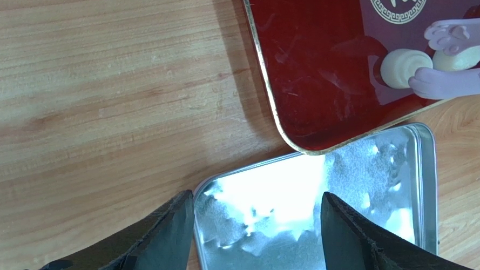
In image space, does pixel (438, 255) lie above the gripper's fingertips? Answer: No.
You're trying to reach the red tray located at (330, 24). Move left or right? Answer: Right for the red tray located at (330, 24).
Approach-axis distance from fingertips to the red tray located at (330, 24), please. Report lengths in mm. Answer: Around 120 millimetres forward.
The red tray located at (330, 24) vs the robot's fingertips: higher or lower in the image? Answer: The red tray located at (330, 24) is higher in the image.
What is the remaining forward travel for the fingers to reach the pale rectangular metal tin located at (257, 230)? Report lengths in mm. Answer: 26 millimetres forward.
